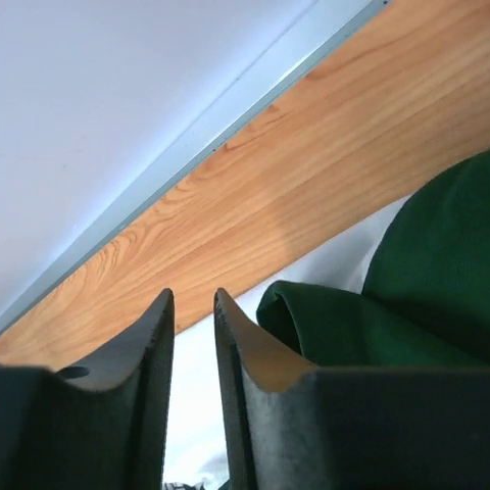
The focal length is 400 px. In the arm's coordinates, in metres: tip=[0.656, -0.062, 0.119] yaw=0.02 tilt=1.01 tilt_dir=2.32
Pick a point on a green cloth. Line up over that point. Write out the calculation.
Green cloth: at (443, 300)
Where the gripper would land: (318, 259)
Error right in the picture ≈ 0.063 m
Error up in the picture ≈ -0.005 m
Picture right, in the arm's axes = (cos(yaw), sin(yaw)) = (cos(0.02), sin(0.02)) = (1.000, 0.020)
Picture up, in the arm's axes = (-sin(yaw), cos(yaw)) = (-0.020, 1.000)
Move = error right × picture right + error up × picture up = 0.063 × (1.000, 0.020) + (-0.005) × (-0.020, 1.000) = (0.063, -0.004) m
Goal = tip + move = (0.656, -0.062) + (0.063, -0.004) = (0.719, -0.066) m
Length of the move = √(0.063² + (-0.004)²) = 0.063 m
Lined up before the move (within 0.02 m)? 0.063 ≥ 0.02, so no
